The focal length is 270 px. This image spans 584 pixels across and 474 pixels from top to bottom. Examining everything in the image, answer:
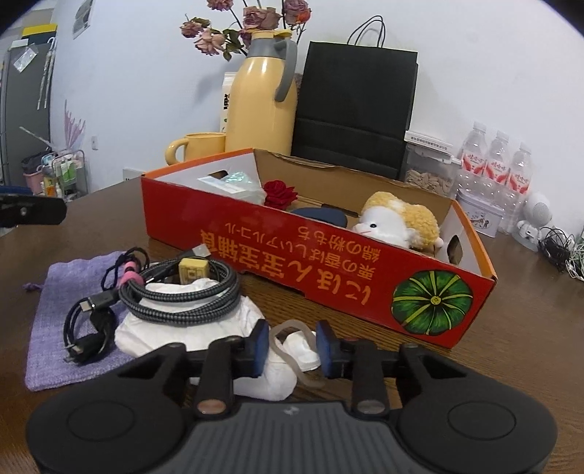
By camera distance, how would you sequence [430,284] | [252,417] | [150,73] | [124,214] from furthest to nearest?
[150,73], [124,214], [430,284], [252,417]

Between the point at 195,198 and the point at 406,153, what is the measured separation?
0.45 meters

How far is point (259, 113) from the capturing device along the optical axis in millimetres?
448

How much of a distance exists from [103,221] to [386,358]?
36.8 cm

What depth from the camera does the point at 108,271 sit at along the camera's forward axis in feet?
0.63

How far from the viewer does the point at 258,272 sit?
226 millimetres

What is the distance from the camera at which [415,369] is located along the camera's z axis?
7.1 centimetres

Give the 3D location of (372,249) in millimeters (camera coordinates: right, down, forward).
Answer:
(52, -9, 173)

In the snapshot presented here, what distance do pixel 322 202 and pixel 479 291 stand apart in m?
0.29

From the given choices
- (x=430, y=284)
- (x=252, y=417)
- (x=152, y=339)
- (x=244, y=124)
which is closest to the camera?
(x=252, y=417)

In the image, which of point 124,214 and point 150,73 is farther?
point 150,73

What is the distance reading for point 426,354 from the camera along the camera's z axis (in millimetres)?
81

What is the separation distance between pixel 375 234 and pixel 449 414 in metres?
0.23

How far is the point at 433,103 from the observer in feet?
1.62

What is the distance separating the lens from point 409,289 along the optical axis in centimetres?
17.5

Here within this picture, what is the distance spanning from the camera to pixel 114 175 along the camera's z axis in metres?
1.17

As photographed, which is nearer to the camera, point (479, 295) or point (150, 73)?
point (479, 295)

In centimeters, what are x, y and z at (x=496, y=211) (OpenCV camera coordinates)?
(40.9, -10.4, 42.5)

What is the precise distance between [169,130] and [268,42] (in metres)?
0.66

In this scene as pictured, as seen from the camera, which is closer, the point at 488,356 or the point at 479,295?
the point at 479,295

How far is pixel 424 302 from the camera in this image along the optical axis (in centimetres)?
17.4

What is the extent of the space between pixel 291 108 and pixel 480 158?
0.42 m

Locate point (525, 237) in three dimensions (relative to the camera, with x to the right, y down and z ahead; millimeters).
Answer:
(553, -62, 464)
